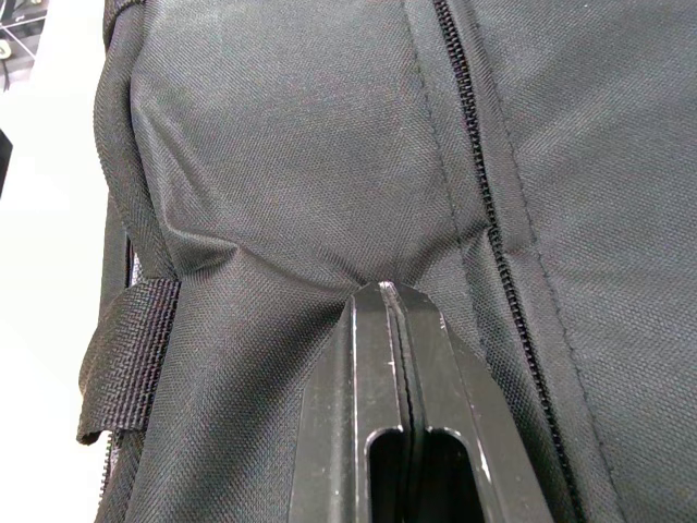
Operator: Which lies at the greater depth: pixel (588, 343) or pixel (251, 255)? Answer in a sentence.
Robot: The more distant is pixel (251, 255).
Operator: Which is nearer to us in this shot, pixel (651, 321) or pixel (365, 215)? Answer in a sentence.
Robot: Pixel (651, 321) is nearer.
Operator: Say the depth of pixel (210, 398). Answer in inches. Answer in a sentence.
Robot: The camera is 3.4 inches from pixel (210, 398).
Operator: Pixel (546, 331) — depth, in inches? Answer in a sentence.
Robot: Pixel (546, 331) sits about 3.4 inches away.
